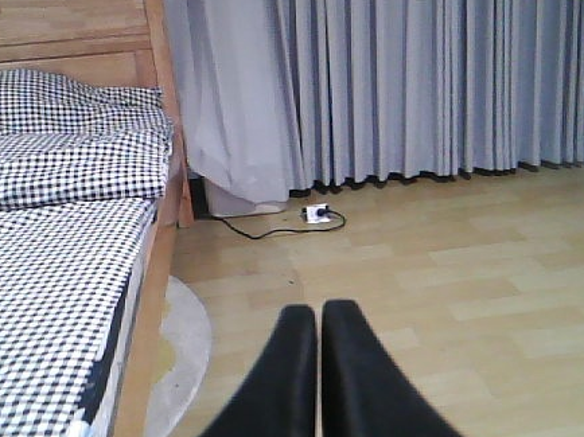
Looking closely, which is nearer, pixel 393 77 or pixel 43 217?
pixel 43 217

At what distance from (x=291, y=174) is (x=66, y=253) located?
5.426 feet

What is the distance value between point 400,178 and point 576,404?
169.8 cm

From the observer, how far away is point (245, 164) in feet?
9.065

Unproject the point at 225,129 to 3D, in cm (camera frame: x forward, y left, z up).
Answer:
(270.3, 26.9, 36.0)

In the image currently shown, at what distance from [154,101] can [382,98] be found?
100.7 cm

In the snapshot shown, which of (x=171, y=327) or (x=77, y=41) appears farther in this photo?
(x=77, y=41)

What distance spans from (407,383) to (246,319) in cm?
200.7

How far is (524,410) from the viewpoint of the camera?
5.228 feet

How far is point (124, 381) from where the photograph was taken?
1149 mm

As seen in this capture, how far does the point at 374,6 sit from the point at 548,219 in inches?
44.71

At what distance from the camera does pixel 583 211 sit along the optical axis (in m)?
2.643

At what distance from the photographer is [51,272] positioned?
1.333 meters

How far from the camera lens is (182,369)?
183.9 centimetres

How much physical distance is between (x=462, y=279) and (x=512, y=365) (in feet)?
1.603

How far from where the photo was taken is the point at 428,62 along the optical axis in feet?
9.586

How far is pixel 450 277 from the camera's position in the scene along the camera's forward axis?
222.7 centimetres

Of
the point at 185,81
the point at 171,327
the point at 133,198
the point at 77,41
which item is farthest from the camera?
the point at 185,81

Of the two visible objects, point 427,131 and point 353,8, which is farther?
point 427,131

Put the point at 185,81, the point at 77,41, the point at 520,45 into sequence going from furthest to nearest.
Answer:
the point at 520,45 → the point at 185,81 → the point at 77,41

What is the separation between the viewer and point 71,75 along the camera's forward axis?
2536 mm

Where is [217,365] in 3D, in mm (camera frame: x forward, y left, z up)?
(1857, 202, -398)

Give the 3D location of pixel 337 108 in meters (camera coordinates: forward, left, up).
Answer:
(2.907, -0.199, 0.485)
